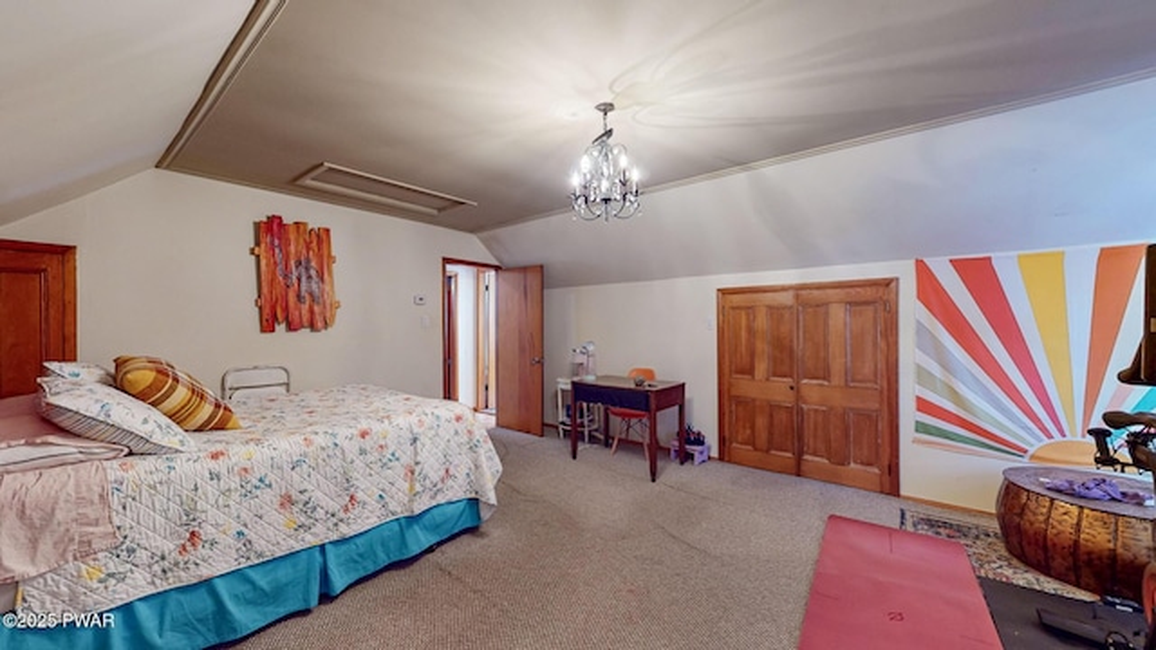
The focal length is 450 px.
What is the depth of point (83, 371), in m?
2.238
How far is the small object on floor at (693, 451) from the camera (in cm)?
443.2
